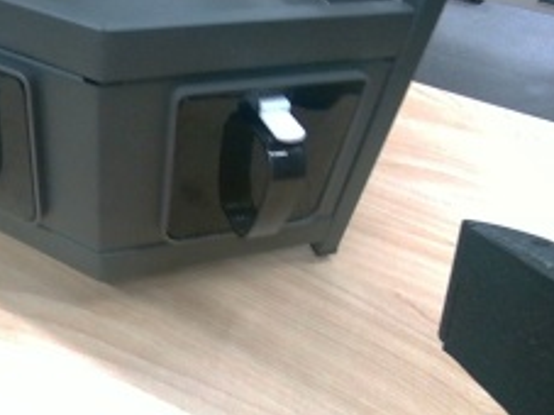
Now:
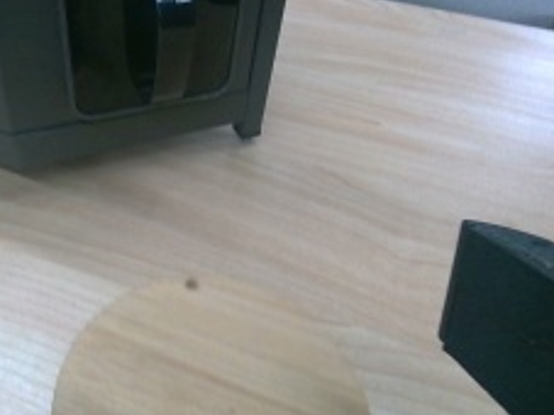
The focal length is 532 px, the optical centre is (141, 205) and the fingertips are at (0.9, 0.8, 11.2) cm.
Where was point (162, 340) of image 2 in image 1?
out of view
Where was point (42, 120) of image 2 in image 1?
[130, 241]
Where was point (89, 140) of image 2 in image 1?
[171, 256]
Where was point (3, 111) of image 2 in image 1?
[94, 232]
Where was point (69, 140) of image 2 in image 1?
[152, 256]
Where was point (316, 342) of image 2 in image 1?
out of view
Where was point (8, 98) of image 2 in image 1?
[101, 223]
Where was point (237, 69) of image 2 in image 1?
[328, 200]
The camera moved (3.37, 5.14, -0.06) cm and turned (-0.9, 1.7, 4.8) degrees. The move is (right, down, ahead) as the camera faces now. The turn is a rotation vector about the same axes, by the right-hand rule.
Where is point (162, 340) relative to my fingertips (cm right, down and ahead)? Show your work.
Match in image 1: out of view, so can't triangulate
Estimated depth ~ 11.9 cm
Right of the camera = (x - centre x) * depth / focal length = (162 - 141) * 11.9 / 532 = 0.5 cm
Down from the camera = (y - centre y) * depth / focal length = (340 - 205) * 11.9 / 532 = 3.0 cm
Offset = (right, down, depth) - fingertips = (0.5, 3.0, 11.9) - (0.9, 0.8, 11.2) = (-0.4, 2.2, 0.7) cm
Between the fingers? no
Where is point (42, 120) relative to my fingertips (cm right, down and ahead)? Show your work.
Match in image 1: (130, 241)
Lens distortion: small
Corrected for the turn = (130, 241) rotated by (0.9, -1.7, -4.8) degrees = (117, 234)
Disparity in y = 234 - 120 = 114 px
Pixels from centre = 234 - 205 = 29 px
Depth = (focal length * move down - pixels from centre * move ahead) / disparity = (532 * 5.14 - 29 * (-0.06)) / 114 = (2734.48 - (-1.74)) / 114 = 2736.22 / 114 = 24.0 cm
Right of the camera = (x - centre x) * depth / focal length = (42 - 141) * 24.0 / 532 = -4.5 cm
Down from the camera = (y - centre y) * depth / focal length = (120 - 205) * 24.0 / 532 = -3.8 cm
Offset = (right, down, depth) - fingertips = (-4.5, -3.8, 24.0) - (0.9, 0.8, 11.2) = (-5.4, -4.6, 12.8) cm
Between the fingers? no
